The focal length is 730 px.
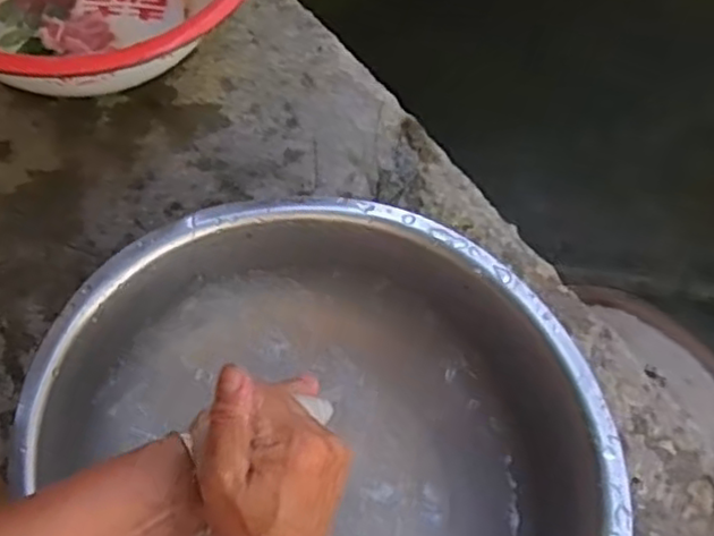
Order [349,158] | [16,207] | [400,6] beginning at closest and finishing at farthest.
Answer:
[16,207] → [349,158] → [400,6]

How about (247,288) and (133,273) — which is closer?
(133,273)

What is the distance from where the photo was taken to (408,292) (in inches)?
21.59

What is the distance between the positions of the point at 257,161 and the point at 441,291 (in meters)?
0.228

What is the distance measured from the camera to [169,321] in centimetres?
53.1

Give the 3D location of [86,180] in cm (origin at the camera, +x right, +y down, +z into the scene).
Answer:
(-24.6, -8.0, 63.1)

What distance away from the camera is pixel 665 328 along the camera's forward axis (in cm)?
121.5

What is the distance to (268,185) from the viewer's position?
0.653 metres

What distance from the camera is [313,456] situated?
338 mm

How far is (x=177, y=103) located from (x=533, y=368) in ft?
1.318

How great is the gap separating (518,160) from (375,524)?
1.399m

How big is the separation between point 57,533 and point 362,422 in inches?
10.19

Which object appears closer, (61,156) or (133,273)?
(133,273)

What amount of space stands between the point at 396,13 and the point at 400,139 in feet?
5.121

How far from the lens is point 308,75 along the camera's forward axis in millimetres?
725

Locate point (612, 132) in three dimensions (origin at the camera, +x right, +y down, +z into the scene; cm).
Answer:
(61.0, -33.6, 200.8)

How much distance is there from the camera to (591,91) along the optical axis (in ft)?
6.936

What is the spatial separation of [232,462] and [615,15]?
2241 mm

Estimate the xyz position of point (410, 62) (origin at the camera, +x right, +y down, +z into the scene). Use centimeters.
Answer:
(11.5, -49.5, 184.9)

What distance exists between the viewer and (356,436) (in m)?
0.542

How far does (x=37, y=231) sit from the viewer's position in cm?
59.5

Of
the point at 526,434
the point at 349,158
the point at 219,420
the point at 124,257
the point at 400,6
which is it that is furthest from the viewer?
the point at 400,6
